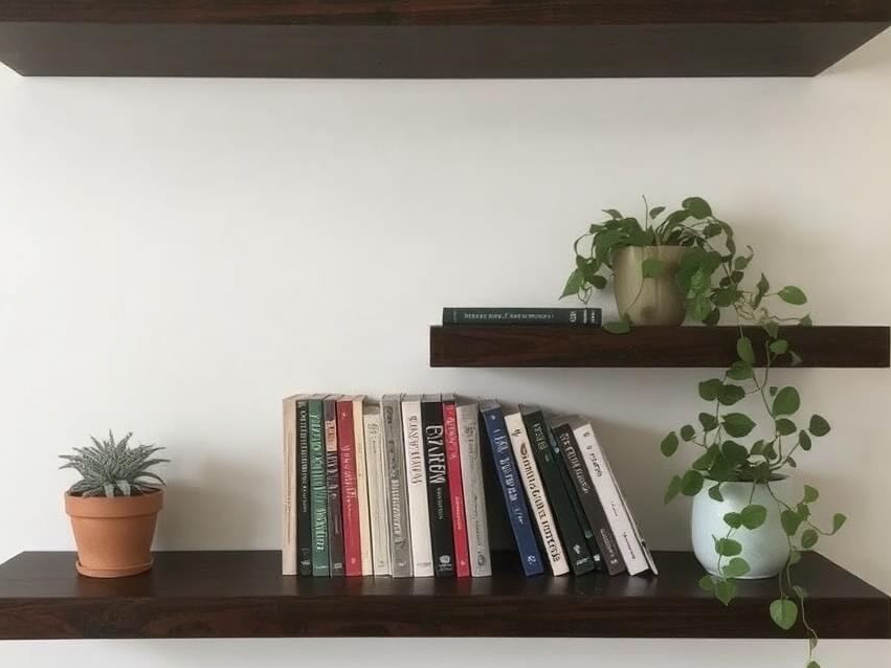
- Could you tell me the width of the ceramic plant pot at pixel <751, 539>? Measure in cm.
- 11.5cm
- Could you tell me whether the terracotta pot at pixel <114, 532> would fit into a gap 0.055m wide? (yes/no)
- No
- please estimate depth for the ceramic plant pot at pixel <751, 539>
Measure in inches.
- 70.9in
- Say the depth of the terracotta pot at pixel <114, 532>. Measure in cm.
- 182.0cm
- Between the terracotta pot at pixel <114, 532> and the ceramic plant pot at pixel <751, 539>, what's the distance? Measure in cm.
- 71.0cm
